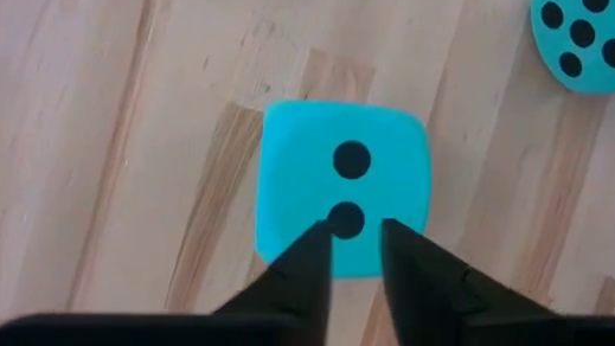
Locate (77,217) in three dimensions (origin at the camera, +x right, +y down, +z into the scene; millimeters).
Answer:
(-139, 27, 237)

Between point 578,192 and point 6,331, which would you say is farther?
point 578,192

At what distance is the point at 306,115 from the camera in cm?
16.6

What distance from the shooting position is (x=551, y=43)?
0.777ft

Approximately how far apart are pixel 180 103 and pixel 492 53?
0.205 meters

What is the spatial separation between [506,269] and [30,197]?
0.310 m

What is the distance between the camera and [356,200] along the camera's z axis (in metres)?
0.169

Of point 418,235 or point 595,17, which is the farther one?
point 595,17

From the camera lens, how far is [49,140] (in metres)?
0.232

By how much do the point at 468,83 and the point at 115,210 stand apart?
0.785 feet

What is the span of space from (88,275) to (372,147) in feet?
0.634

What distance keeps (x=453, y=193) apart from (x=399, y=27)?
11.5 cm

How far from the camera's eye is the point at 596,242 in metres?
0.267

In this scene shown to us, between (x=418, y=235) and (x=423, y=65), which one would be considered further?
(x=423, y=65)

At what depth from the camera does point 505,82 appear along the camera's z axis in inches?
9.90

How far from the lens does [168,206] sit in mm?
241

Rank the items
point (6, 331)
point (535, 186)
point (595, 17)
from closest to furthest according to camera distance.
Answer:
point (6, 331)
point (595, 17)
point (535, 186)

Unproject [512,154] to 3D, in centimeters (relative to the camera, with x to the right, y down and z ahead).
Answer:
(14.1, -1.3, 25.6)

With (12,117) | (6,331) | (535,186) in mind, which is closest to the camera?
(6,331)

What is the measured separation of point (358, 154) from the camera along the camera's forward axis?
0.167 meters

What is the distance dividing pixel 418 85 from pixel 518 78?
0.071 m

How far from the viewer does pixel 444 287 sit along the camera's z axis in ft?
0.217

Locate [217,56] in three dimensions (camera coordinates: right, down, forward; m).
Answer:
(-0.055, -0.071, 0.235)
